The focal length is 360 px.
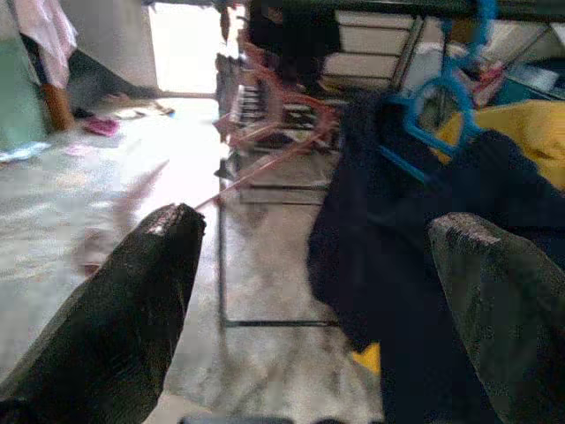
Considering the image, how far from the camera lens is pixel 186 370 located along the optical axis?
35.42 inches

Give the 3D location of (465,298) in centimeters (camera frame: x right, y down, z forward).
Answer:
(4.3, 2.1, 8.5)

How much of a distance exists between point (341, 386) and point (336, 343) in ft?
0.400

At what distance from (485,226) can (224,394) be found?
914 millimetres

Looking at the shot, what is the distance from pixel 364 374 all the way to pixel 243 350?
0.322 metres

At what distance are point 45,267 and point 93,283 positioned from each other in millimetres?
1334

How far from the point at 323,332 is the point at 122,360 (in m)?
1.020

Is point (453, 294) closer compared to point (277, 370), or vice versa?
point (453, 294)

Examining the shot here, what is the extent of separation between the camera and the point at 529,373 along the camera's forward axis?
0.211 ft

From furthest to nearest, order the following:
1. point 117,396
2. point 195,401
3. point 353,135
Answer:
point 195,401 → point 353,135 → point 117,396

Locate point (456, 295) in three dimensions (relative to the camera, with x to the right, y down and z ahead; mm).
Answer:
(43, 22, 88)

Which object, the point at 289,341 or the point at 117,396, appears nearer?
the point at 117,396

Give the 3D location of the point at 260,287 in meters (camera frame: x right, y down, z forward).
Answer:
(-0.070, 0.254, 1.145)

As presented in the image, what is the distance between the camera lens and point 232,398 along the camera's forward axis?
852mm

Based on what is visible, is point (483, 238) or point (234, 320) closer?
point (483, 238)

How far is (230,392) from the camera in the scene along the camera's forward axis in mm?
863

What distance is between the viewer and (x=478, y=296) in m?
0.080

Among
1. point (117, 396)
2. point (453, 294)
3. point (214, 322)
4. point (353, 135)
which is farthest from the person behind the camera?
point (214, 322)

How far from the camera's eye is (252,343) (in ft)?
3.200

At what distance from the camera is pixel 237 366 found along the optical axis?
91.9 centimetres

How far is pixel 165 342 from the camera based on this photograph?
73 mm

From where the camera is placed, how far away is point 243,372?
90.7 centimetres

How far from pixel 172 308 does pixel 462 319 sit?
0.223 feet
